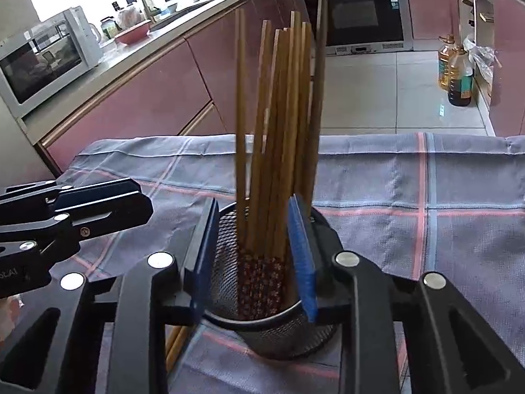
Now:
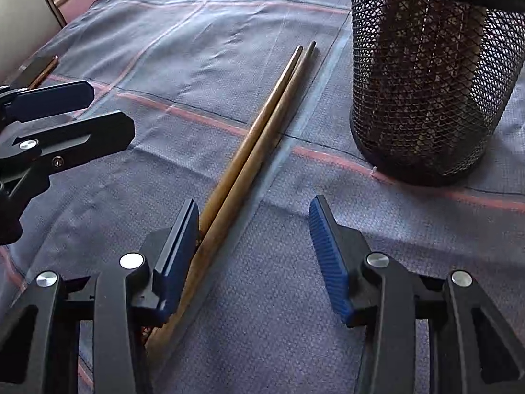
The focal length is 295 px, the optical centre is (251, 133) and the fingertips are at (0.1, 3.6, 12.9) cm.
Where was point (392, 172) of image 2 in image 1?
[258, 353]
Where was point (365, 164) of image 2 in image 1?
[243, 344]
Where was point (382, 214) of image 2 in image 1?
[248, 377]
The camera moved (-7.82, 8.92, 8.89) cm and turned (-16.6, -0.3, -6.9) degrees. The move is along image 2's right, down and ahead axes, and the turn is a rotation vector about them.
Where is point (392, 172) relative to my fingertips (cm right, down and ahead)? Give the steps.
Match in image 1: (258, 353)
Lens distortion: too large to triangulate
Estimated depth ≈ 12.8 cm
Right of the camera ≈ 6.7 cm
Down from the camera ≈ 1.9 cm
Offset = (right, down, depth) - fingertips = (6.7, 1.9, 12.8) - (0.1, 3.6, 12.9) = (6.6, -1.7, -0.1) cm
Between the fingers? no
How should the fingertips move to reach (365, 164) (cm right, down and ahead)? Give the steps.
Match in image 1: (243, 344)
Lens distortion: too large to triangulate
Estimated depth ≈ 14.0 cm
Right of the camera ≈ 5.7 cm
Down from the camera ≈ 1.5 cm
Offset = (right, down, depth) - fingertips = (5.7, 1.5, 14.0) - (0.1, 3.6, 12.9) = (5.6, -2.1, 1.1) cm
Between the fingers? no
